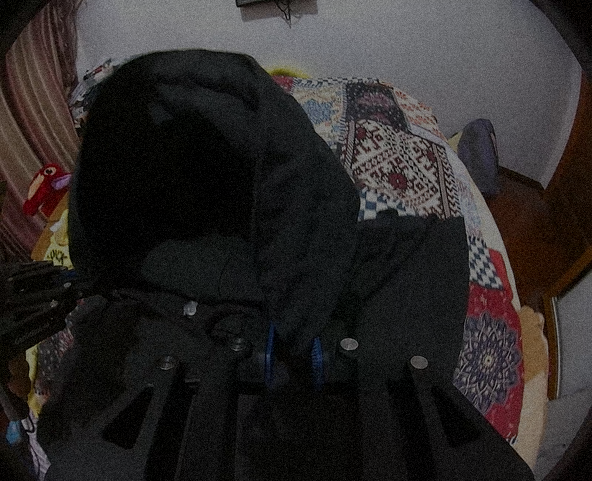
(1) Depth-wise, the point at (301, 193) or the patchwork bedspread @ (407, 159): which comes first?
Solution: the point at (301, 193)
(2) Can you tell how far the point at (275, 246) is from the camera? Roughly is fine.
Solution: 9 cm
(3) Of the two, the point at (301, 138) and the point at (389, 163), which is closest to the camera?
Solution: the point at (301, 138)
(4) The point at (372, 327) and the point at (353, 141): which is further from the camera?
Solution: the point at (353, 141)
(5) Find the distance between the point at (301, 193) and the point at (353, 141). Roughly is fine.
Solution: 34 cm
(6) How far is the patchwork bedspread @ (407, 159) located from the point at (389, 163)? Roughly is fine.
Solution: 4 cm
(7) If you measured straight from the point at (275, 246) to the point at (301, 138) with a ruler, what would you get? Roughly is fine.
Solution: 5 cm
